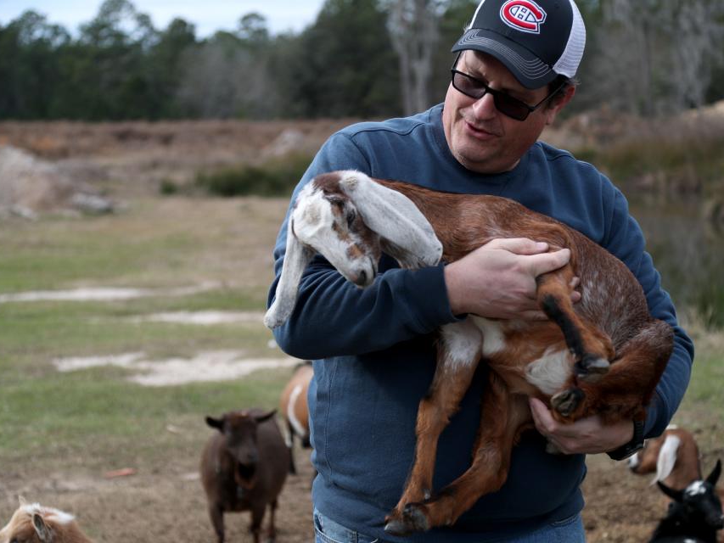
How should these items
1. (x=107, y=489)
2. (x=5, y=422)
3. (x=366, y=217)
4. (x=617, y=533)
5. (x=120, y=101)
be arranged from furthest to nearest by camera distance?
(x=120, y=101) → (x=5, y=422) → (x=107, y=489) → (x=617, y=533) → (x=366, y=217)

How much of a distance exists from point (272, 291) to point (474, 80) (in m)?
0.86

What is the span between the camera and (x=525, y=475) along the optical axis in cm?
278

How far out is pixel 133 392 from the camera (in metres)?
9.07

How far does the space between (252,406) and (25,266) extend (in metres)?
9.91

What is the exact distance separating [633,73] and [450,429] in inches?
2302

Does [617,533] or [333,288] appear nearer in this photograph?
[333,288]

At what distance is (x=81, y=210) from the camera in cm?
2579

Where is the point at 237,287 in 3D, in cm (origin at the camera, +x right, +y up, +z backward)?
(-193, -24, -1490)

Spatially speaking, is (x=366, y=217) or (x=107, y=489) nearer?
(x=366, y=217)

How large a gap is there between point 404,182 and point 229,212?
917 inches

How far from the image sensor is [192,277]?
1599 cm

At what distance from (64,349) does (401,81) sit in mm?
48646

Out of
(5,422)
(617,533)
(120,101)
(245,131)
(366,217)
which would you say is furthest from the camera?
(120,101)

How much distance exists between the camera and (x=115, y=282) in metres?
15.7

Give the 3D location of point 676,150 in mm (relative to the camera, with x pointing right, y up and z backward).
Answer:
(8670, 3339, -26436)

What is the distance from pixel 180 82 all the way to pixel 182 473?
214 feet

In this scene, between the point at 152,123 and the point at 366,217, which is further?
the point at 152,123

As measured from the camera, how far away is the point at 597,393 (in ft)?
8.87

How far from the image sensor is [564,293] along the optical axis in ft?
8.54

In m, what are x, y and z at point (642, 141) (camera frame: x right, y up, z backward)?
(8.21, 3.82, -28.07)

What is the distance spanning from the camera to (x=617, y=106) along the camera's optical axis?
2240 inches

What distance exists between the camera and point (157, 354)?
10537 mm
